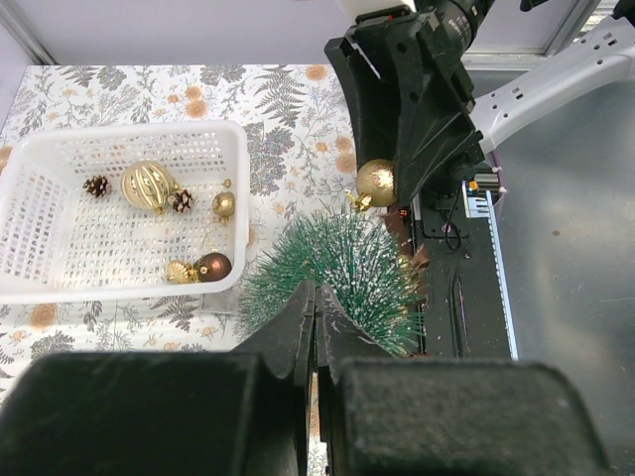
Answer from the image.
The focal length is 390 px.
Let me know the depth of the spot at (308, 135). Give it in cm.

69.3

Which sits further from the lens, the spot at (504, 330) or the spot at (300, 185)?

spot at (300, 185)

Work out how far the spot at (536, 162) is from the camera's viewpoint. Give it in cm.

66.2

Report the depth value at the spot at (193, 88). Give it in cm.

74.0

How far from the camera would you say the spot at (151, 341) is in cm?

55.7

Say the depth of the spot at (161, 237). Give it in cm.

61.9

Q: distance between the spot at (504, 330) and the spot at (193, 88) in cm?

68.6

